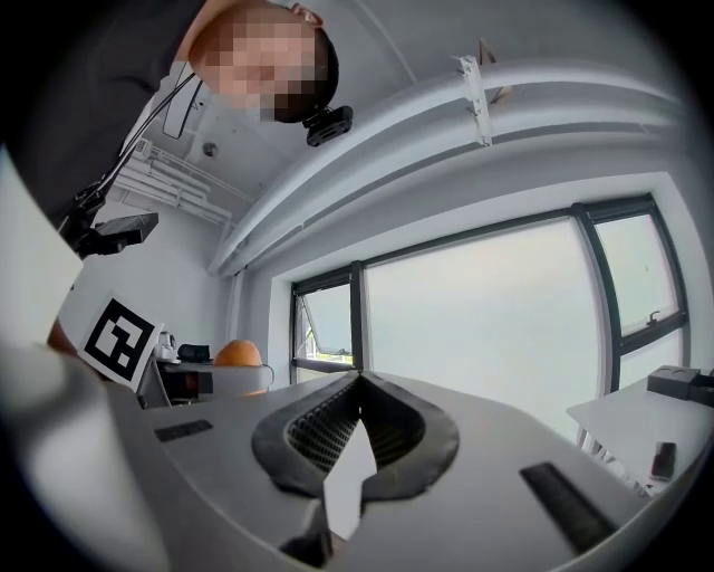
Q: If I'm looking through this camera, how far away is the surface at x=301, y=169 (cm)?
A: About 72.5 centimetres.
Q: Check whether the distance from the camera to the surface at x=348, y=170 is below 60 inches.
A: Yep.
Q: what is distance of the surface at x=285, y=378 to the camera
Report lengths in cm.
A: About 152.6 centimetres.
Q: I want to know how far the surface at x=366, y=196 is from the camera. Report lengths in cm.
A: About 97.8 centimetres.
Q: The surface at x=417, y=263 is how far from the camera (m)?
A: About 1.168 metres.
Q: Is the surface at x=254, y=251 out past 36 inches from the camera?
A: Yep.
